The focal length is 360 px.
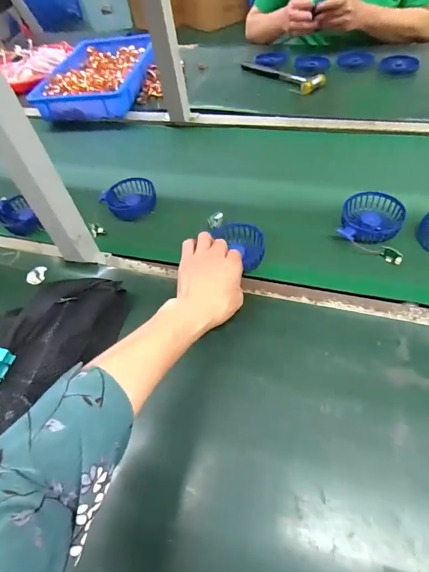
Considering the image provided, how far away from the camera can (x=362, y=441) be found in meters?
0.374

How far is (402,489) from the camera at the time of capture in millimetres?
344

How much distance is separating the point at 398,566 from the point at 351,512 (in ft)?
0.165

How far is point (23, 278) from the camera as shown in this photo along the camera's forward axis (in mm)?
576

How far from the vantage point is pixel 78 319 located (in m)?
0.453

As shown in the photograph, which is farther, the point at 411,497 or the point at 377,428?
the point at 377,428

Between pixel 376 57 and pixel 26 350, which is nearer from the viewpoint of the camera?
pixel 26 350

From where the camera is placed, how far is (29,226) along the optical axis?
0.645 m

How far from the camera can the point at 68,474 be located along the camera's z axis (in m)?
0.238

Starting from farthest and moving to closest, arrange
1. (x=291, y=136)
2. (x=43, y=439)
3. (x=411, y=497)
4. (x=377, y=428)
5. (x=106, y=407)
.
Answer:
1. (x=291, y=136)
2. (x=377, y=428)
3. (x=411, y=497)
4. (x=106, y=407)
5. (x=43, y=439)

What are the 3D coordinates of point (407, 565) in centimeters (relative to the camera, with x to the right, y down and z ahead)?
(16.9, 24.4, 31.2)

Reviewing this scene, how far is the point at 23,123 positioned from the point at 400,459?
21.15 inches

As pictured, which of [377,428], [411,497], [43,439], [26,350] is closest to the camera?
[43,439]

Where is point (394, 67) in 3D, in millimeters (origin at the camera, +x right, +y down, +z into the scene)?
(412, -501, 822)

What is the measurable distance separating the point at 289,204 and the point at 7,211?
58.0 centimetres

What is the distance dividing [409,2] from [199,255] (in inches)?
36.44

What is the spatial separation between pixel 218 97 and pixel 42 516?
0.946m

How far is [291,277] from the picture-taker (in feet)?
2.698

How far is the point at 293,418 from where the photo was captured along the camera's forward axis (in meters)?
0.403

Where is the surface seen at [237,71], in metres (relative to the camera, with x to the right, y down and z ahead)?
(0.059, -0.539, 0.901)

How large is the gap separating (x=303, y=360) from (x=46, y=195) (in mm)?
381

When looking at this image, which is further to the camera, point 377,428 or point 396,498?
point 377,428

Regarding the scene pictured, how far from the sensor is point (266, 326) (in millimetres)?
467
